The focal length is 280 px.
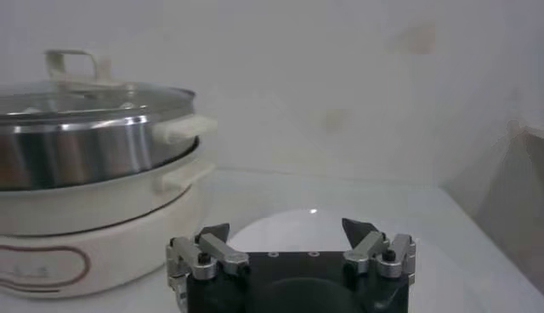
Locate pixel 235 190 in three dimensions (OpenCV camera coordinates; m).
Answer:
(-0.083, 0.063, 0.609)

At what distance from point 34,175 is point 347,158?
0.56 m

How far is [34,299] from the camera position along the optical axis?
0.33 metres

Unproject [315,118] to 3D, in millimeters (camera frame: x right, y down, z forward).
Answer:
(95, -99, 642)

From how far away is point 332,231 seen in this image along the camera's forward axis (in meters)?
0.46

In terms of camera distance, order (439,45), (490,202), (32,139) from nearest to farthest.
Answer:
(32,139), (439,45), (490,202)

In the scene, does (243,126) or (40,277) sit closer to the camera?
(40,277)

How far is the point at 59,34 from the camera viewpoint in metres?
0.67

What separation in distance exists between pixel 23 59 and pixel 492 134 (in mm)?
1136

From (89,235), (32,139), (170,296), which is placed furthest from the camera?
(170,296)

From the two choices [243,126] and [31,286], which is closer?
[31,286]

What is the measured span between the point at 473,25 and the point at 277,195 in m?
0.51

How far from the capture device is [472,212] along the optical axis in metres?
0.67

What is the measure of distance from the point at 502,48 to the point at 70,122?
2.409ft

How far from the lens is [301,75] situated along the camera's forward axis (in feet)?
2.02

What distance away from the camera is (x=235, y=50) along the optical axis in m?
0.61

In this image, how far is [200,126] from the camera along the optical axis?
1.166 ft

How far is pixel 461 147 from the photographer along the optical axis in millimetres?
622

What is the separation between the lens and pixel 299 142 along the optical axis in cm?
66.5

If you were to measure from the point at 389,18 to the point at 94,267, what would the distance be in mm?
646

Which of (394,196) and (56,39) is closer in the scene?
(394,196)

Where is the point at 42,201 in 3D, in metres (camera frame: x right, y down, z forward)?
(-0.233, 0.039, 0.279)

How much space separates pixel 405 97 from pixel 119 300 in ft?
2.04
